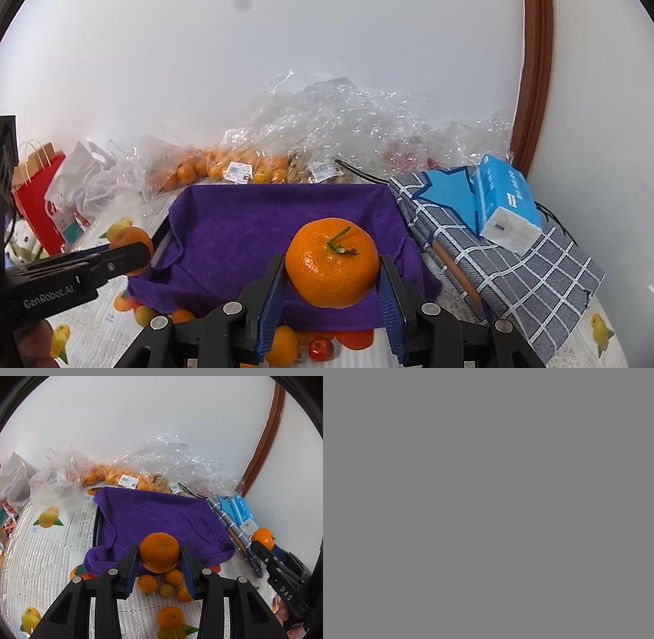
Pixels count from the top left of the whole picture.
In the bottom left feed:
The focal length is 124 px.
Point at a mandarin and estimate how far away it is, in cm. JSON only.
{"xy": [159, 551], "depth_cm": 10.2}
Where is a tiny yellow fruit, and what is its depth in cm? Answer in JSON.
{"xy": [166, 590], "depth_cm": 17.8}
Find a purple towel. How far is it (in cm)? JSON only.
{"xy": [153, 518], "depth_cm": 31.2}
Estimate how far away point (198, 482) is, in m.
0.479
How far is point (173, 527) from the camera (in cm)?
31.0
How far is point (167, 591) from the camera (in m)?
0.177
